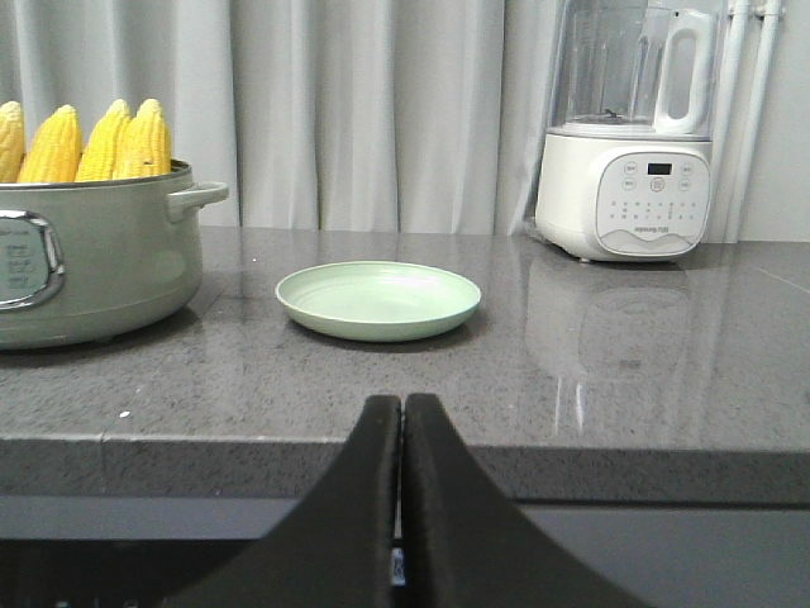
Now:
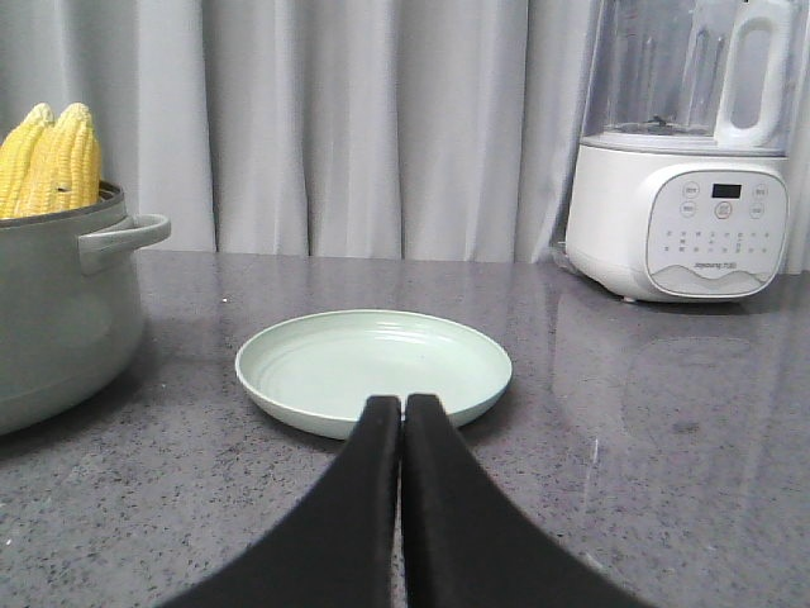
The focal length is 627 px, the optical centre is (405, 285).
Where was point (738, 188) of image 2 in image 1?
[669, 166]
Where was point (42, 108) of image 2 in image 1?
[120, 103]
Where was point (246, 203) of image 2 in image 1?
[265, 185]
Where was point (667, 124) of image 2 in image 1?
[617, 116]
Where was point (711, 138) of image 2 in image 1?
[651, 127]
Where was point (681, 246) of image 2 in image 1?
[623, 214]
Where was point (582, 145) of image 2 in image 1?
[547, 133]
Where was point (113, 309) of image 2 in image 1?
[187, 250]
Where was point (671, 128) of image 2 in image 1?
[619, 119]
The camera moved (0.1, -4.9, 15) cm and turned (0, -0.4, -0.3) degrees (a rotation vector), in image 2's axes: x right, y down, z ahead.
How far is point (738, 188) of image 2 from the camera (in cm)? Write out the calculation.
Same point in image 1: (669, 166)
Lens distortion: small
Corrected for the turn = (669, 166) rotated by (0, 0.4, 0.3) degrees = (675, 167)
Parallax in x = 675 − 738 = -63 px
Pixels from centre = 675 − 405 = 270 px
Depth = (focal length × move right − pixels from centre × move ahead) ÷ parallax = (627 × 0.1 − 270 × 15) ÷ (-63) = (62.7 − 4050) ÷ (-63) = -3987.3 ÷ (-63) = 63.3 cm
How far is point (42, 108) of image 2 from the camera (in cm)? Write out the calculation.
Same point in image 1: (120, 103)
Lens distortion: small
Corrected for the turn = (120, 103) rotated by (0, 0.4, 0.3) degrees = (126, 102)
Parallax in x = 126 − 42 = 84 px
Pixels from centre = 126 − 405 = -279 px
Depth = (focal length × move right − pixels from centre × move ahead) ÷ parallax = (627 × 0.1 − (-279) × 15) ÷ 84 = (62.7 − (-4185)) ÷ 84 = 4247.7 ÷ 84 = 50.6 cm
